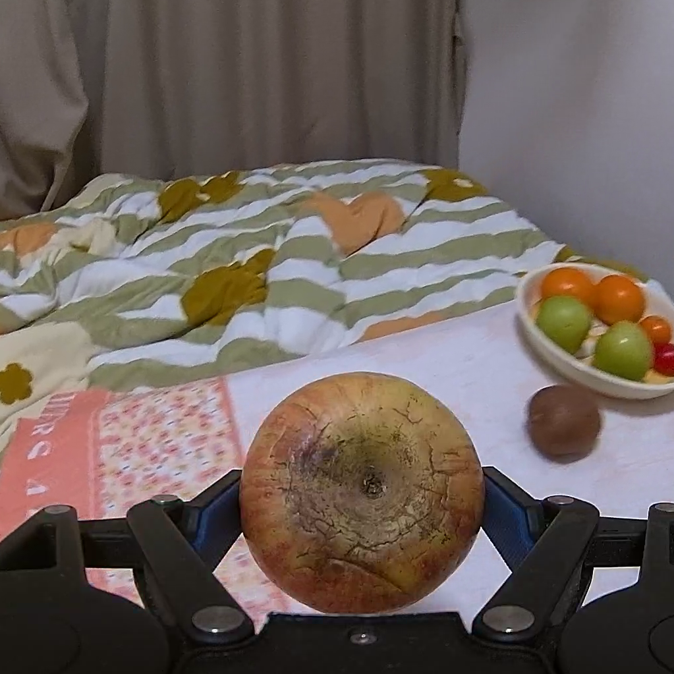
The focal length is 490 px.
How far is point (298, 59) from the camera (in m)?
1.202
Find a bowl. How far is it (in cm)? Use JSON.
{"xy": [659, 304], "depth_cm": 46.2}
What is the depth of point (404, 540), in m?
0.113
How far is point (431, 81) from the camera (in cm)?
134.0
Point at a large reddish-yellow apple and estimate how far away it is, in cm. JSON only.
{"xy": [363, 491], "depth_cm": 11.6}
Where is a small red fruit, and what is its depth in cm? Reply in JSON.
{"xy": [667, 354], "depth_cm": 40.0}
